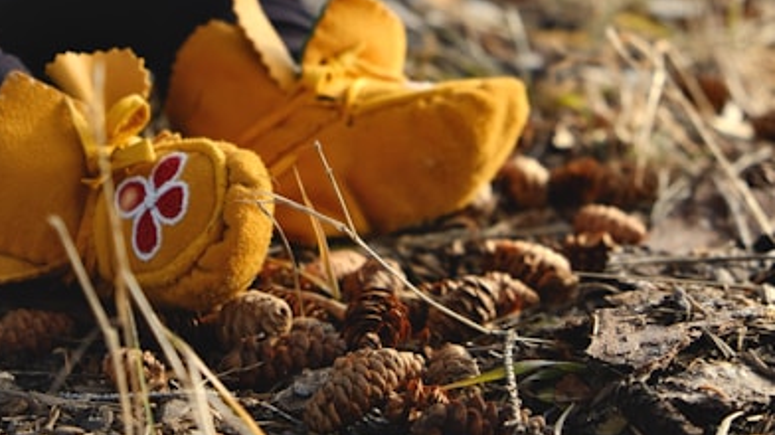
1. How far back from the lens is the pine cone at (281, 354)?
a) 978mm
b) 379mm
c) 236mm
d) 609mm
d) 609mm
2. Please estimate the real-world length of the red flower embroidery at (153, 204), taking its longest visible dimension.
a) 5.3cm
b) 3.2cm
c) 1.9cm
b) 3.2cm
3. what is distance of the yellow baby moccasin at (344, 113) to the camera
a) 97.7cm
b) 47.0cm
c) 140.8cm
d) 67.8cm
d) 67.8cm
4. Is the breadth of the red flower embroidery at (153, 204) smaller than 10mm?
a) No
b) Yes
a) No
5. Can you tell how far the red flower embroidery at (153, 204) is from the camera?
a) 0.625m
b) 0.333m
a) 0.625m
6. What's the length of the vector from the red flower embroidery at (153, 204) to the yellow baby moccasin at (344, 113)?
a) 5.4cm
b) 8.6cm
b) 8.6cm
